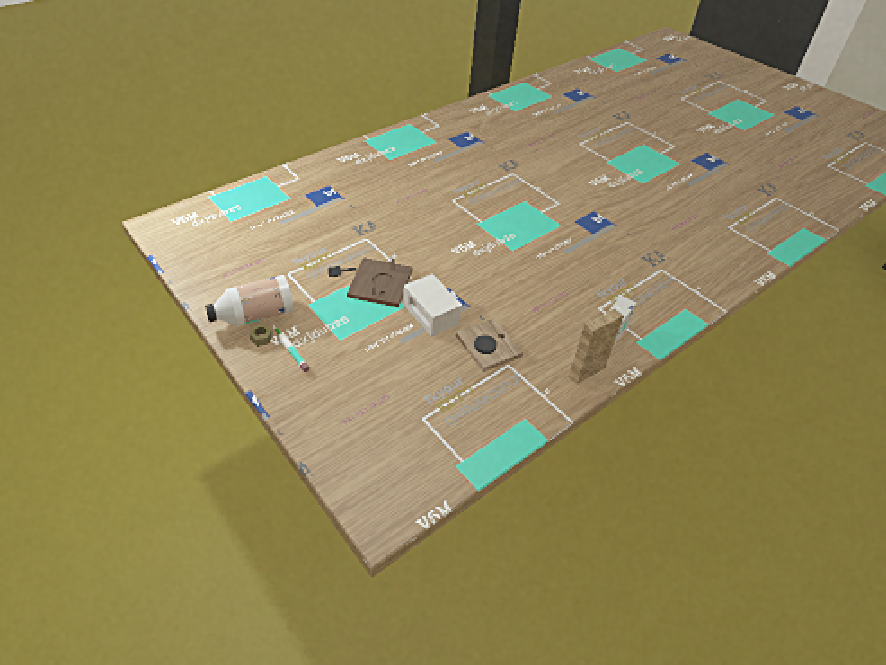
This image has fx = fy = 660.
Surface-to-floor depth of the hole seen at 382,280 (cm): 0.3
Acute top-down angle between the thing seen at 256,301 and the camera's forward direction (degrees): 61
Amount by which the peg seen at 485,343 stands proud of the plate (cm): 0.7
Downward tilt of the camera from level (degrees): 47
